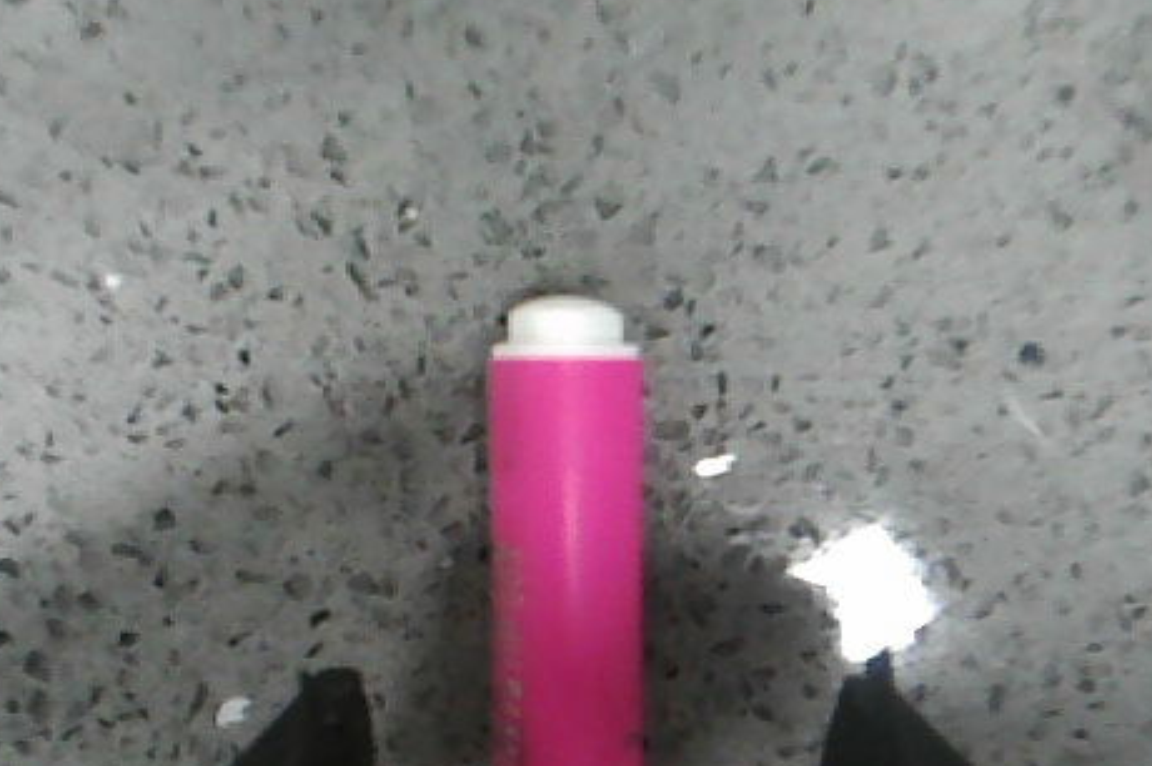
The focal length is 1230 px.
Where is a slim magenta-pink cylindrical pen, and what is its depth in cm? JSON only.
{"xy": [567, 371], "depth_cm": 12.0}
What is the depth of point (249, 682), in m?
0.134
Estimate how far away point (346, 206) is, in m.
0.133
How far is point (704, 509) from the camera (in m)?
0.136
